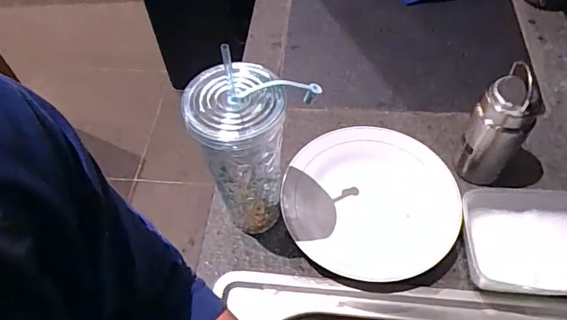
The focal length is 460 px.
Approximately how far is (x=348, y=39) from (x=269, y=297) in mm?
496

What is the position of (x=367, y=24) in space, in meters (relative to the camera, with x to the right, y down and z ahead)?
(0.158, -0.253, 0.852)

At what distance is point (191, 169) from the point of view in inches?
66.06

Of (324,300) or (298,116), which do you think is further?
(298,116)

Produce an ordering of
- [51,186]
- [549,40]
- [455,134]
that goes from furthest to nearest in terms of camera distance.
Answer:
[549,40], [455,134], [51,186]

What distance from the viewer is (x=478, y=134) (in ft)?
1.902

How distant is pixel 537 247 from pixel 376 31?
464 millimetres

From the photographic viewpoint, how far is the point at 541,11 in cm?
82.0

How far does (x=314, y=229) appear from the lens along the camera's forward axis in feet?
1.933

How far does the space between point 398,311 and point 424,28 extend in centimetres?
53.3

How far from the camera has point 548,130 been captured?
68.4cm

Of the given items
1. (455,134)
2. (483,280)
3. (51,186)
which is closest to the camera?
(51,186)

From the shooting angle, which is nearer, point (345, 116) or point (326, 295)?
point (326, 295)

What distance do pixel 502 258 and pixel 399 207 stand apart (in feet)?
0.464

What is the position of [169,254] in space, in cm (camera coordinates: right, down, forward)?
(-10.9, 9.0, 43.4)

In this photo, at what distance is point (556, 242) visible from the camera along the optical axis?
0.566m

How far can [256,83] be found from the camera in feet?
1.499

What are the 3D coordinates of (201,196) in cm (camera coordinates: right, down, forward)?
(-29.2, 12.8, 161.1)

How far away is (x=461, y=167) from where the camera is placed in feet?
2.144

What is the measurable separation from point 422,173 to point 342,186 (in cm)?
11.0

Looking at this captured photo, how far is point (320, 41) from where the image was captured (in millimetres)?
822

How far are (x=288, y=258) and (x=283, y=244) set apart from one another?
0.021 metres
